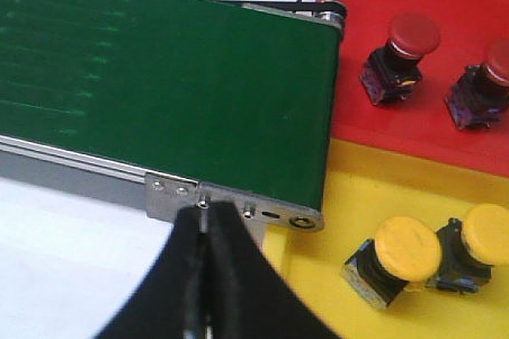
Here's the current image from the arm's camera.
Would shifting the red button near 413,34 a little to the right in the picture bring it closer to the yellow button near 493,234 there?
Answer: Yes.
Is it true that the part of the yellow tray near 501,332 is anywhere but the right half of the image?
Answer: No.
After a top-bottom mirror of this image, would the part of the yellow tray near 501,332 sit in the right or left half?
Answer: Right.
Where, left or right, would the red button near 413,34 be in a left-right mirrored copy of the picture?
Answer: Left.
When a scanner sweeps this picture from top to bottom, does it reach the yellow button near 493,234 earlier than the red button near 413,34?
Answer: No.
